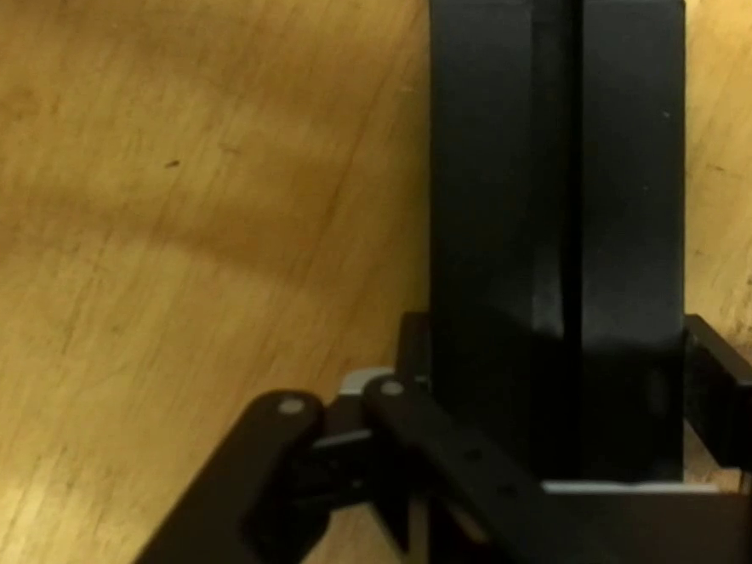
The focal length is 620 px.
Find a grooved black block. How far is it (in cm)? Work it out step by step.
Pixel: (631, 206)
Opposite edges: (431, 215), (682, 215)
Apparent size = 682 - 431 = 251 px
Physical size ≈ 5.9 cm
Distance = focal length × physical size / apparent size = 620 × 5.9 / 251 = 14.6 cm
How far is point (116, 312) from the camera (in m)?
0.167
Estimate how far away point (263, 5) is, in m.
0.168
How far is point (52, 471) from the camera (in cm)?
16.7
